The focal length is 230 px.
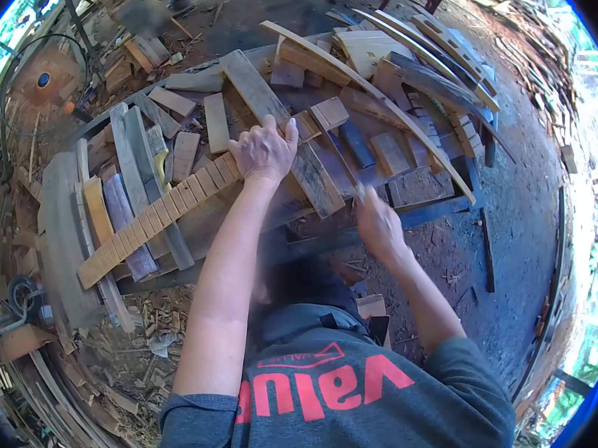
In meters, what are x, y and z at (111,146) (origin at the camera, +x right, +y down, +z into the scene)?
(-0.455, -0.193, 0.399)

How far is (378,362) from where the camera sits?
217mm

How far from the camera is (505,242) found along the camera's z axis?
1.15 metres

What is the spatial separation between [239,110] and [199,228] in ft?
0.82

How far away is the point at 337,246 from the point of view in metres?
0.44

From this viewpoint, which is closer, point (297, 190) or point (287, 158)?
point (287, 158)

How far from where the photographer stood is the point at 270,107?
38.8cm

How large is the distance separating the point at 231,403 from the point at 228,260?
0.16m

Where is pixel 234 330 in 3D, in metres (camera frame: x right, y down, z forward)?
(-0.073, 0.124, 0.240)

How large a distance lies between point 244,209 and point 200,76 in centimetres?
35.4

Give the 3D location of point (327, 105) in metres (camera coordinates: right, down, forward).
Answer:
(0.052, -0.215, 0.377)

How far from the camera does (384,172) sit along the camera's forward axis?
1.451 ft

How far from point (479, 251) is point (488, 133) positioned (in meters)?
1.06

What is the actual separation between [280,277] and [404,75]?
1.666 feet

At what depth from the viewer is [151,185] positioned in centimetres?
37.4

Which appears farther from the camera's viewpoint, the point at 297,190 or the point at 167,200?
the point at 297,190

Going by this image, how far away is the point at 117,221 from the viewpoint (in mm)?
362

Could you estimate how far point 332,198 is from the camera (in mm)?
406

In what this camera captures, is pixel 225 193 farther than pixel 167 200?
Yes

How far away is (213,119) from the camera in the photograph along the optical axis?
401 mm

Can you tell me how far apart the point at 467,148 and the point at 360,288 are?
51.0 centimetres
